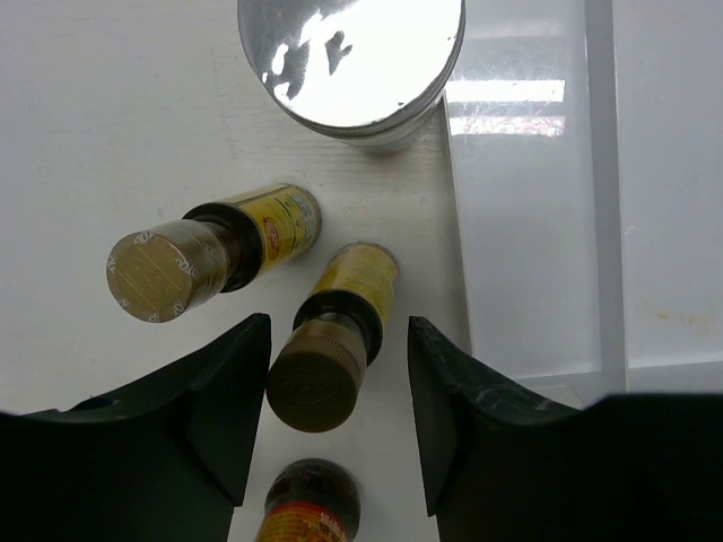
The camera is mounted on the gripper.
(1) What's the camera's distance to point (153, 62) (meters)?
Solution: 0.263 m
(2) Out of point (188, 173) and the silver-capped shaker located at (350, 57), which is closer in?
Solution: the silver-capped shaker located at (350, 57)
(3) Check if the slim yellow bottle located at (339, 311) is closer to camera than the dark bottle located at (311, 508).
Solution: yes
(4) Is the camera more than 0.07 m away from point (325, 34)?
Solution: yes
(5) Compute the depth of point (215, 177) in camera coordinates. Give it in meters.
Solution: 0.275 m
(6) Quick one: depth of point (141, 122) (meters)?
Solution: 0.273 m
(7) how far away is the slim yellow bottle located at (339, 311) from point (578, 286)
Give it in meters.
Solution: 0.168 m
